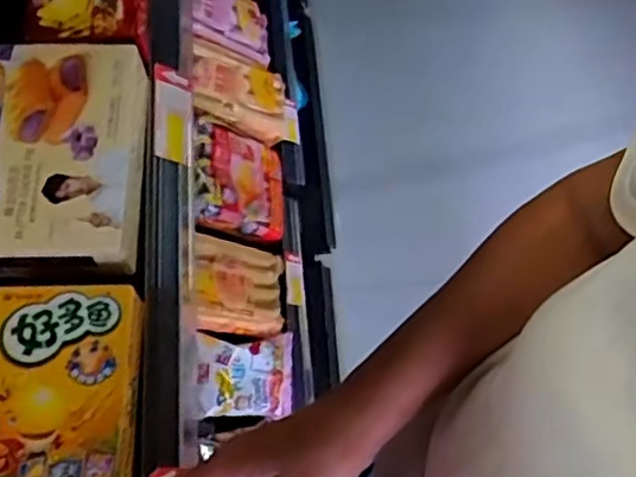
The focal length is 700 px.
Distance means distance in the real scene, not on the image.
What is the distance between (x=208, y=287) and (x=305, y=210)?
0.48 m

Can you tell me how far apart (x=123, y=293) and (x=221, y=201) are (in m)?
0.58

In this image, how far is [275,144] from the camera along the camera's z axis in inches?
49.31

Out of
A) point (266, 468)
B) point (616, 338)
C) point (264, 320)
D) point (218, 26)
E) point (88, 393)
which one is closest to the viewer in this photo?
point (616, 338)

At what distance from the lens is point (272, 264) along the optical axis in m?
1.12

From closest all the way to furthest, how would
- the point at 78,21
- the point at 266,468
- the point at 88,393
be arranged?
the point at 266,468
the point at 88,393
the point at 78,21

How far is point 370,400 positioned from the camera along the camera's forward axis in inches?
16.64

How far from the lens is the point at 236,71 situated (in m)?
1.21

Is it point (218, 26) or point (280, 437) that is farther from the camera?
point (218, 26)

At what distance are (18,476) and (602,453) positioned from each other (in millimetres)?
344

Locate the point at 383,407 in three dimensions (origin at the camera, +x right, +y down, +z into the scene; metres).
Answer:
(0.039, 0.101, 0.416)

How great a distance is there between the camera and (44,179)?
508 millimetres

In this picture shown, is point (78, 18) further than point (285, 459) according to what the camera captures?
Yes

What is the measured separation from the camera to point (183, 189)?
598mm

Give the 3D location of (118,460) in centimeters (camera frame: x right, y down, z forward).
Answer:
(-12.5, 14.0, 44.9)

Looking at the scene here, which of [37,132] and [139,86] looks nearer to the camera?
[37,132]

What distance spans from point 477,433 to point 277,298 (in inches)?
29.02

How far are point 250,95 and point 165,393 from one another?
78.8 cm

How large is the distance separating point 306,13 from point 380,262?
3.118ft

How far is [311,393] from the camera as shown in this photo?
4.454 feet

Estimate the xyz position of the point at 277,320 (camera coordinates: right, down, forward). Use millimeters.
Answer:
(-63, 128, 1098)

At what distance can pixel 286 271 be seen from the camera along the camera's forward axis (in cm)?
114.6

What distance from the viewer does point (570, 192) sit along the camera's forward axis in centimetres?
45.6
